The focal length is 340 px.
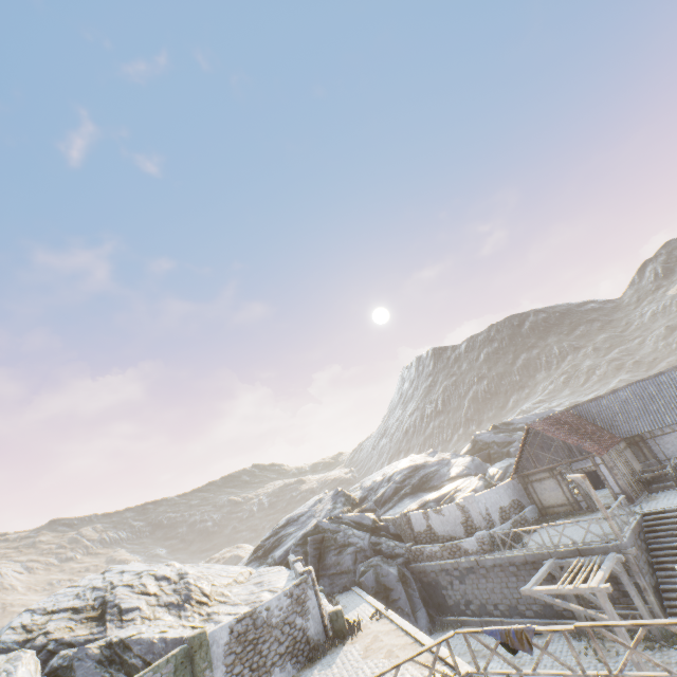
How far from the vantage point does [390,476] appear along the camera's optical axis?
127ft

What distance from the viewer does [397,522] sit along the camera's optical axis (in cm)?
2741

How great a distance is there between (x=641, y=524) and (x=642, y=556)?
6.86 feet

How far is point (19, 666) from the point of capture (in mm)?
12383

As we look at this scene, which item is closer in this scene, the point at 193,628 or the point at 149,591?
the point at 193,628

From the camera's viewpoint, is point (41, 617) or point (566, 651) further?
point (41, 617)

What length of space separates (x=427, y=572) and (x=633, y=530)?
12580 millimetres

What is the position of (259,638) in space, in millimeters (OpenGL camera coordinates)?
(-3316, -12618, -14242)

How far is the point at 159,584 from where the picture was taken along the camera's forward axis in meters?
20.8

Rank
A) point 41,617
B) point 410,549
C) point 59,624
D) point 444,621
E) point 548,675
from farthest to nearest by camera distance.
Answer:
point 410,549 > point 444,621 > point 41,617 > point 59,624 > point 548,675

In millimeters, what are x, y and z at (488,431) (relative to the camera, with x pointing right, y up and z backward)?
(19677, -12168, -44500)

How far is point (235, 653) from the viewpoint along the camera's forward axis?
13398mm

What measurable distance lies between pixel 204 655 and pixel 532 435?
2200 centimetres

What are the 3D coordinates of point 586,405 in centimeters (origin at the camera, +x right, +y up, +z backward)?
(1969, -533, -2688)

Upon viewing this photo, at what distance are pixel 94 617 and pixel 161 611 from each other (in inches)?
128

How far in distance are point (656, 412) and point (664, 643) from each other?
1437cm

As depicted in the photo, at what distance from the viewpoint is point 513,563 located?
18922 millimetres

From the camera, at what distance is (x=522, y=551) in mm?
18562

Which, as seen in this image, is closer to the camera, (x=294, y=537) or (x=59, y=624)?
(x=59, y=624)

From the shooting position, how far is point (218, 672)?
41.8 ft

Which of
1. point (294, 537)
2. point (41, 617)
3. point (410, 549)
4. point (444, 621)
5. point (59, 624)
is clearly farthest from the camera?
point (294, 537)

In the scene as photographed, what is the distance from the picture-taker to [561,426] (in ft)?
77.8

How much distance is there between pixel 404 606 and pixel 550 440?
571 inches
